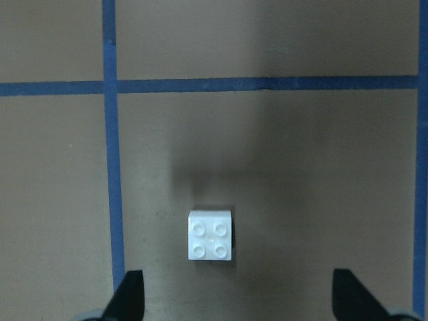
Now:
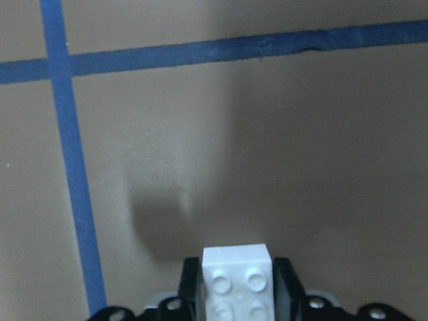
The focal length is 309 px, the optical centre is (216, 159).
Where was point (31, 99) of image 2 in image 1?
[90, 105]
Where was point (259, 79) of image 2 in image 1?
[233, 104]
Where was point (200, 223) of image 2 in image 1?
[189, 193]
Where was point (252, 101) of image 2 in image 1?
[228, 118]
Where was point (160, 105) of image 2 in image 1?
[170, 116]
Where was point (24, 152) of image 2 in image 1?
[81, 138]
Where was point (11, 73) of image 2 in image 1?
[80, 88]
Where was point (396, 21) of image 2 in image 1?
[320, 76]
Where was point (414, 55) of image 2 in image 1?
[331, 97]
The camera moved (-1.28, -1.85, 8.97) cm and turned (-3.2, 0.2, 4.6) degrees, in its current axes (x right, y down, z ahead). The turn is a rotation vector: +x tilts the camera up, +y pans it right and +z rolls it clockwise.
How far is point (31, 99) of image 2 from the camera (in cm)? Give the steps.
Match in image 1: (90, 105)
Lens distortion: small
With the camera's turn undone = (90, 105) rotated by (3.2, -0.2, -4.6) degrees = (83, 97)
Parallax in x = 83 - 31 = 52 px
Pixels from centre = 83 - 216 = -133 px
Depth = (focal length * move right - pixels from centre * move ahead) / parallax = (309 * (-1.28) - (-133) * 8.97) / 52 = (-395.52 - (-1193.01)) / 52 = 797.49 / 52 = 15.3 cm
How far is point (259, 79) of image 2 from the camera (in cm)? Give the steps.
Match in image 1: (233, 104)
Lens distortion: small
With the camera's turn undone = (233, 104) rotated by (3.2, -0.2, -4.6) degrees = (227, 85)
Parallax in x = 227 - 259 = -32 px
Pixels from centre = 227 - 216 = 11 px
Depth = (focal length * move right - pixels from centre * move ahead) / parallax = (309 * (-1.28) - 11 * 8.97) / (-32) = (-395.52 - 98.67) / (-32) = -494.19 / (-32) = 15.4 cm
